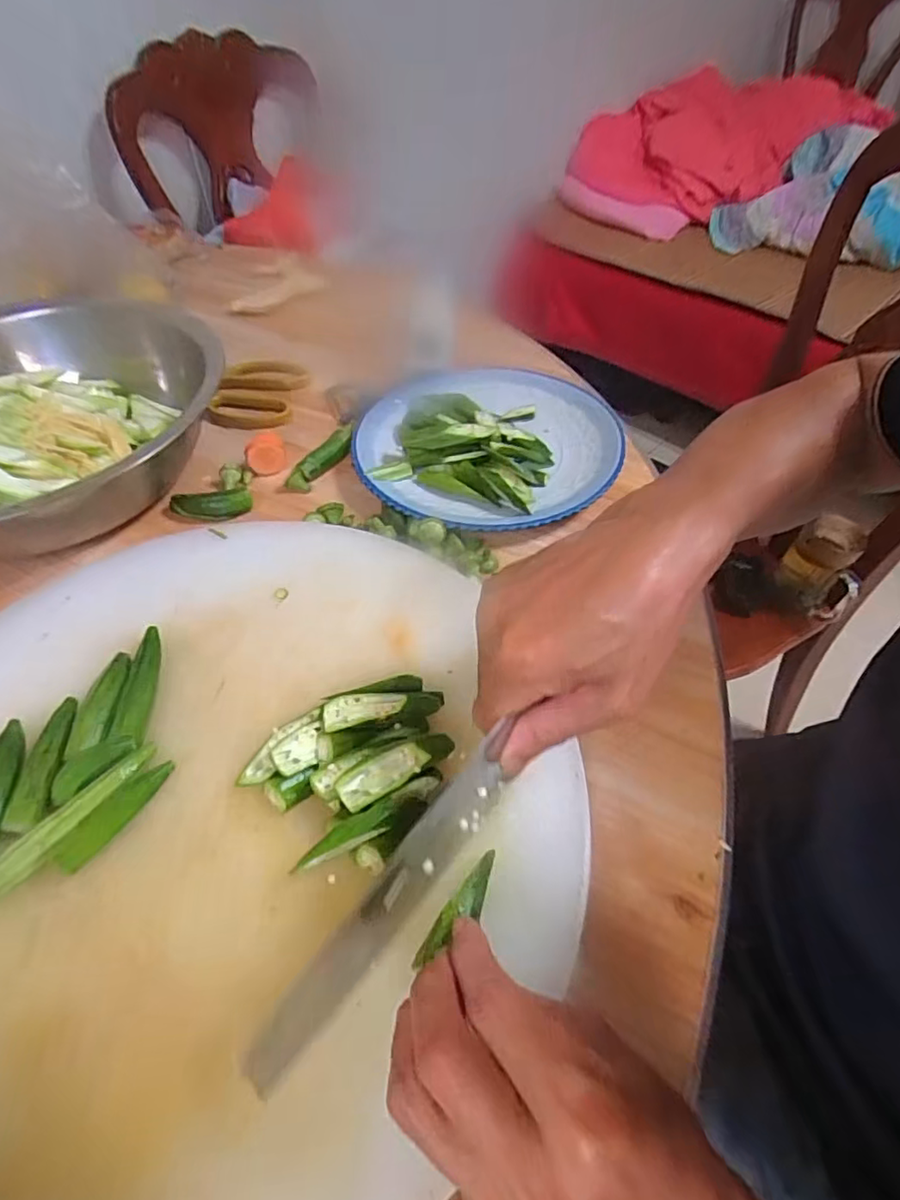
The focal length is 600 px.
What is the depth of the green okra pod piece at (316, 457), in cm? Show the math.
Edge pixels: (285, 490), (353, 429)
Actual size ≈ 8.3 cm
Size in the image = √((353 - 285)² + (490 - 429)²) = 91 px
Depth = focal length · actual size / size in the image = 600 · 8.3 / 91 = 54.7 cm
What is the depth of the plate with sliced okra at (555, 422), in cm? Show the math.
Edge pixels: (351, 449), (626, 449)
Actual size ≈ 25.0 cm
Size in the image = 626 - 351 = 275 px
Depth = focal length · actual size / size in the image = 600 · 25.0 / 275 = 54.5 cm
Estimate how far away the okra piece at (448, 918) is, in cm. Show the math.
Edge pixels: (494, 860), (413, 969)
Actual size ≈ 6.4 cm
Size in the image = √((494 - 413)² + (969 - 860)²) = 136 px
Depth = focal length · actual size / size in the image = 600 · 6.4 / 136 = 28.2 cm
